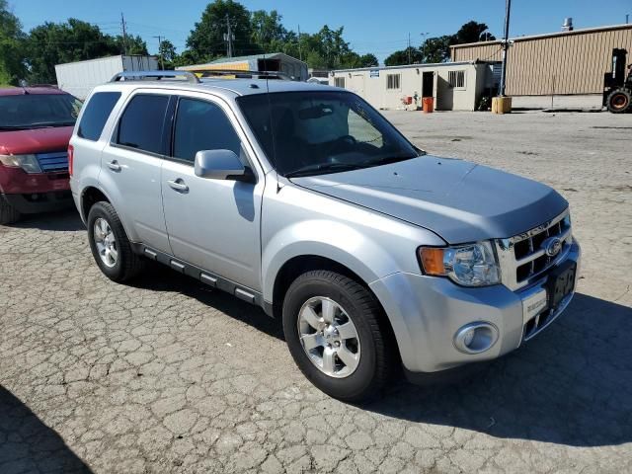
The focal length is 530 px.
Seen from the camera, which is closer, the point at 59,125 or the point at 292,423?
the point at 292,423

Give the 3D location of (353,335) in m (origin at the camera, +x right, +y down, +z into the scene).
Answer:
(0.21, 0.55, 2.95)

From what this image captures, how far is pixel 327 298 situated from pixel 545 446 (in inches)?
53.9

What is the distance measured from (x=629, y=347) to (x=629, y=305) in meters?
0.73

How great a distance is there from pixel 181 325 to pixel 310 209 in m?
1.77

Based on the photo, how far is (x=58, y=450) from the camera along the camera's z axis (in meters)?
2.79

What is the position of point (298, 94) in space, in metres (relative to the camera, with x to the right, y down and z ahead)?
(-0.13, -1.08, 3.99)

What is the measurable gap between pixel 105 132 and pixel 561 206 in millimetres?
3820

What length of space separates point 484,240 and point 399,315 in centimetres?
58

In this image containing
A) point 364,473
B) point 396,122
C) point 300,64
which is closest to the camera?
point 364,473

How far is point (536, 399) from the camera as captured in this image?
10.3 ft

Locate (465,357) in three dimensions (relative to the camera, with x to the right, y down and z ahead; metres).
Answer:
(0.77, 0.62, 2.71)

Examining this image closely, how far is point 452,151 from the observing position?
13.6 meters

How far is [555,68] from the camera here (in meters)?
32.9

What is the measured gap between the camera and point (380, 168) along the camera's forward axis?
3.61 meters

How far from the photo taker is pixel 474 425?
2.94 m

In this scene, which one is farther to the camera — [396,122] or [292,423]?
[396,122]

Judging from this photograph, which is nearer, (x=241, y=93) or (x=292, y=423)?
(x=292, y=423)

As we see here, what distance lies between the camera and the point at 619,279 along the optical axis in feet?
15.6

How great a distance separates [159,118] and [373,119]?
1731 mm

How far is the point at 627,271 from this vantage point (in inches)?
195

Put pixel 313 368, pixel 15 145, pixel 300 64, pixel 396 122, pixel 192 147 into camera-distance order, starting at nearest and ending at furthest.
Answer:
pixel 313 368 < pixel 192 147 < pixel 15 145 < pixel 396 122 < pixel 300 64

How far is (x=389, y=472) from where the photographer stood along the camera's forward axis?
8.49 ft
